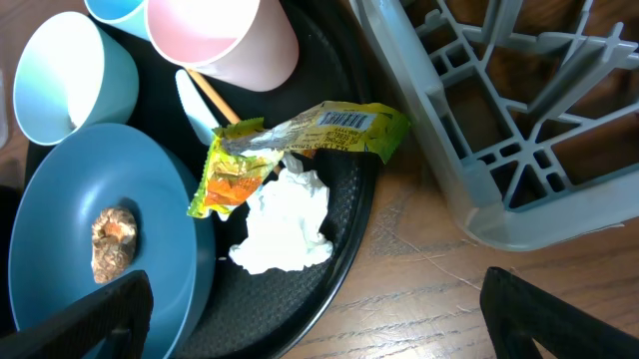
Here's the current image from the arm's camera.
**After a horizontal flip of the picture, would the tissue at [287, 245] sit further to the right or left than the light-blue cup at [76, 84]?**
Left.

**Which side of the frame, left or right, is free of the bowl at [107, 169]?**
Right.

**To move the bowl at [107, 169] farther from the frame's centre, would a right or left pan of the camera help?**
Right.

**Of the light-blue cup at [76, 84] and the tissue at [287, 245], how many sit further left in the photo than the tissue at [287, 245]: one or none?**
One.

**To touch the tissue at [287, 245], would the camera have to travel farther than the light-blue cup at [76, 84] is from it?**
No.

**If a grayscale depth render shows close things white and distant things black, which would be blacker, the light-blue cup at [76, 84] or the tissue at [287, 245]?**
The light-blue cup.

